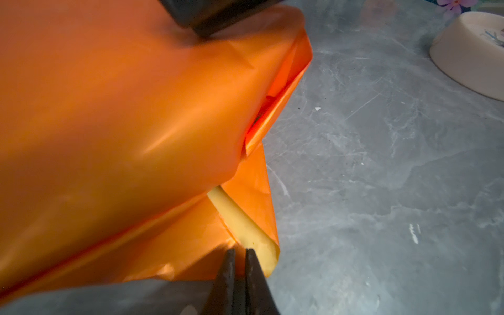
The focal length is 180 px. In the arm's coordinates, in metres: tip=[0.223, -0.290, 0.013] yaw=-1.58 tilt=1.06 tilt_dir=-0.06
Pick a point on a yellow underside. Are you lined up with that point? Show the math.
Yellow underside: at (239, 218)
Where the gripper would land if lowered vertically: (240, 262)
Gap right in the image ≈ -0.001 m
Gap up in the image ≈ 0.019 m
Image right, in the arm's axes = (cos(yaw), sin(yaw)) = (cos(-1.58), sin(-1.58)) = (-0.009, -1.000)
Image up, in the arm's axes = (-sin(yaw), cos(yaw)) = (1.000, -0.009)
Move = gap right * image right + gap up * image up = -0.001 * (-0.009, -1.000) + 0.019 * (1.000, -0.009) = (0.019, 0.001) m
New position = tip + move = (0.223, -0.290) + (0.019, 0.001) = (0.242, -0.289) m
Distance to move = sqrt(0.019^2 + 0.001^2) = 0.019 m
Lined up (within 0.02 m)? 0.019 < 0.02, so yes
